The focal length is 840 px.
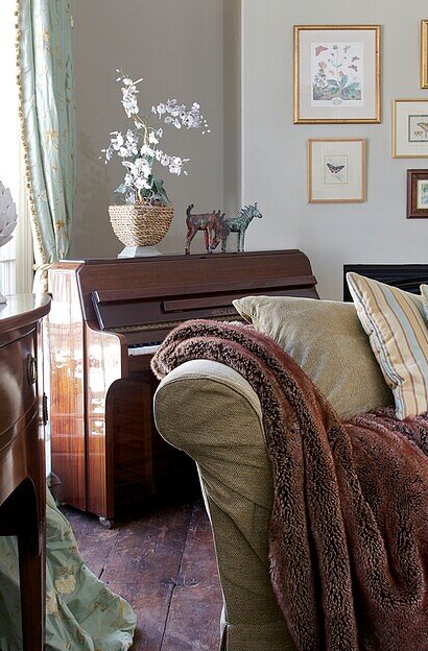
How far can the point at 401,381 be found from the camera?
2284 mm

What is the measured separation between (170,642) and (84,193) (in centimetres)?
294

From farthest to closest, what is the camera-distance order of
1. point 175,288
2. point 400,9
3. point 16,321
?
point 400,9, point 175,288, point 16,321

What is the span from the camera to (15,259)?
150 inches

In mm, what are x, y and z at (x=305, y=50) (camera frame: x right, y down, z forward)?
(465, -1403, 4190)

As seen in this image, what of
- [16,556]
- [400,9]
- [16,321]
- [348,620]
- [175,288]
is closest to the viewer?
[16,321]

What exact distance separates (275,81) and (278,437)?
285cm

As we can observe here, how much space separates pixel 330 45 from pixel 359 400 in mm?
2507

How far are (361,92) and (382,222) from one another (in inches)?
26.7

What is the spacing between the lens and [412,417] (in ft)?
7.28

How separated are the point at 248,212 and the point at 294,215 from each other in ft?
1.12

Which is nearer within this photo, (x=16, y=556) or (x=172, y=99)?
(x=16, y=556)

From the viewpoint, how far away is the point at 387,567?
1773 millimetres

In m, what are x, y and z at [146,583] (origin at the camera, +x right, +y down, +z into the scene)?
(-0.20, 0.77, 2.60)

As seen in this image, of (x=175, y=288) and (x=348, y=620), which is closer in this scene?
(x=348, y=620)

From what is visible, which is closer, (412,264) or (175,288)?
(175,288)

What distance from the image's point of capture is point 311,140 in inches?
167

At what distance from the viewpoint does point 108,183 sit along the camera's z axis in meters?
4.67

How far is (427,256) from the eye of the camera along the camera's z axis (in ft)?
14.2

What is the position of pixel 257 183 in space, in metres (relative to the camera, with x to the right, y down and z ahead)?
(0.22, -0.73, 4.29)

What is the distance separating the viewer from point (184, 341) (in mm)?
2061

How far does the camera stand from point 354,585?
70.0 inches

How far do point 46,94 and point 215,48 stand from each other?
142 cm
